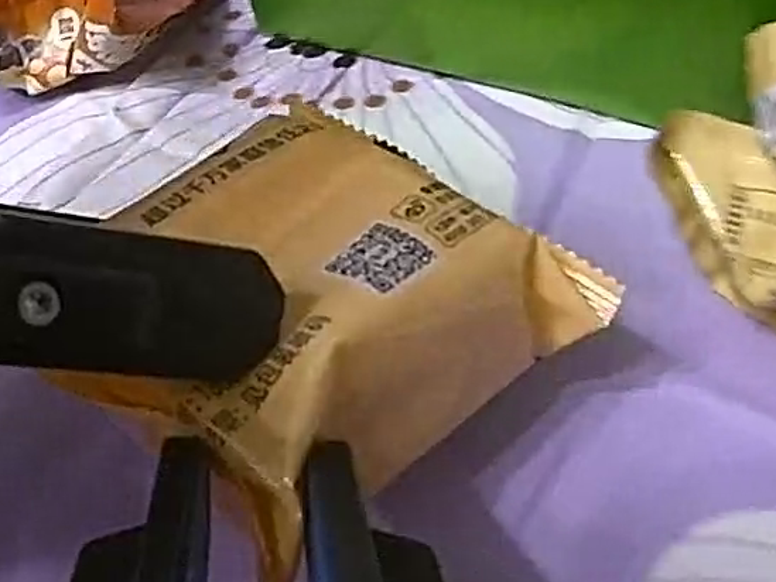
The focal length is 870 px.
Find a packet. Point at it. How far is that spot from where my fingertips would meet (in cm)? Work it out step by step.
Where the fingertips would meet: at (270, 486), depth ~ 12.9 cm
Packet: at (426, 303), depth ~ 13.0 cm
Ahead = object depth - fingertip depth = 13.0 - 12.9 = 0.1 cm
Right of the fingertips ~ 2.4 cm
Down from the fingertips ~ -2.8 cm
Distance = sqrt(ahead**2 + right**2 + down**2) = sqrt(0.1**2 + 2.4**2 + (-2.8)**2) = 3.7 cm
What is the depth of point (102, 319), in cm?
10.2
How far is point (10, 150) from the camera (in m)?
0.267
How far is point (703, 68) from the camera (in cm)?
19.3
